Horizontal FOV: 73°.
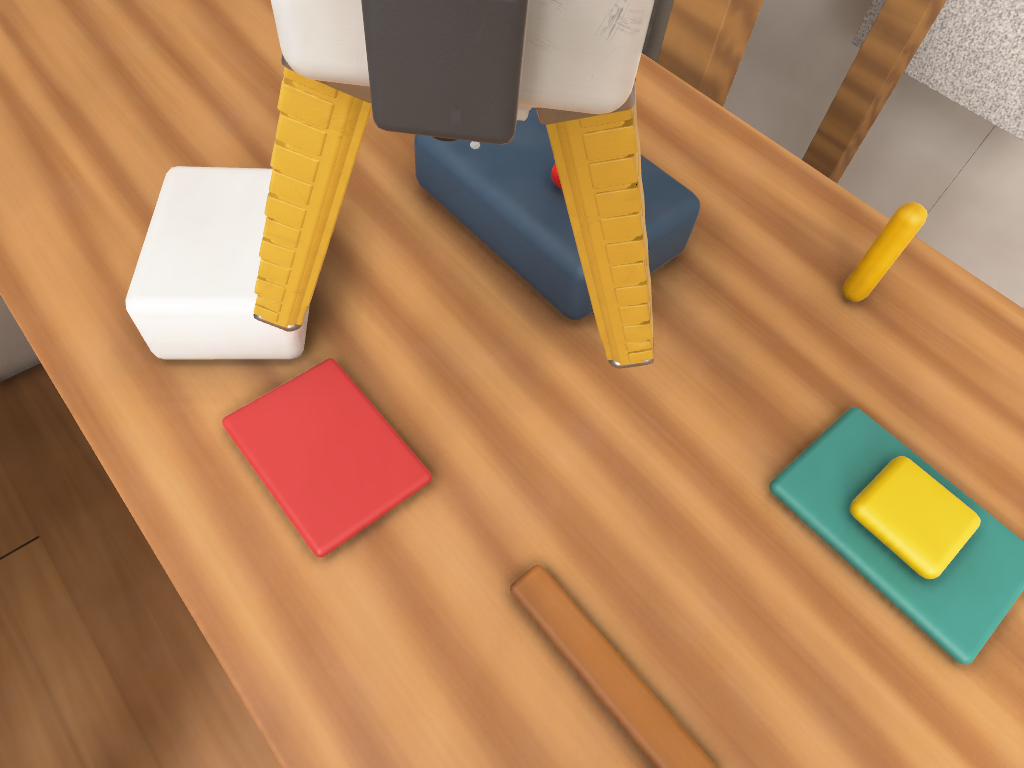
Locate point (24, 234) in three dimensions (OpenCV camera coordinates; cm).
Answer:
(-33.0, -10.1, 46.5)

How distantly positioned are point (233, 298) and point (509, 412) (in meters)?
0.170

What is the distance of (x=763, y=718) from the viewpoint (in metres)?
0.334

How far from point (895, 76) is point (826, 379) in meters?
0.857

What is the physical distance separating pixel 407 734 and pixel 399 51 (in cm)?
29.2

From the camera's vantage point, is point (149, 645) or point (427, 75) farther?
point (149, 645)

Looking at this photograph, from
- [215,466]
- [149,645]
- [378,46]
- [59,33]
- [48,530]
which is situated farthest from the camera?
[48,530]

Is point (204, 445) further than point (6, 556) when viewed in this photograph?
No

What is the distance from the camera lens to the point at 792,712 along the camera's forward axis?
33.7 centimetres

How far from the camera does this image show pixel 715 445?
0.418 m

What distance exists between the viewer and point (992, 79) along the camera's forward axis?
1082 mm

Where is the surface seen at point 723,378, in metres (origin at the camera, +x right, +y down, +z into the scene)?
(0.137, -0.004, 0.446)

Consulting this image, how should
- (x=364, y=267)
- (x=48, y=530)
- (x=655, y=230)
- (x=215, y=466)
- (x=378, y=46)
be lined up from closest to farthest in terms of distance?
(x=378, y=46)
(x=215, y=466)
(x=655, y=230)
(x=364, y=267)
(x=48, y=530)

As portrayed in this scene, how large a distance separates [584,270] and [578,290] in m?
0.197

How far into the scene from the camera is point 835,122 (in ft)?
3.725

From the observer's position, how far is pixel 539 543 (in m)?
0.374

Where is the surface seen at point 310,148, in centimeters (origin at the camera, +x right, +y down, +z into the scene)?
(-5.8, -6.8, 19.7)

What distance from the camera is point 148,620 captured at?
101.3 centimetres

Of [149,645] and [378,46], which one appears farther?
[149,645]

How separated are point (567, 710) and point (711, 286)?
30.1 centimetres

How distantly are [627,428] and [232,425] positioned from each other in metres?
0.231

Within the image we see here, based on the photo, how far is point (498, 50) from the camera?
0.135 metres

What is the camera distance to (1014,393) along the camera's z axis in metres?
0.459
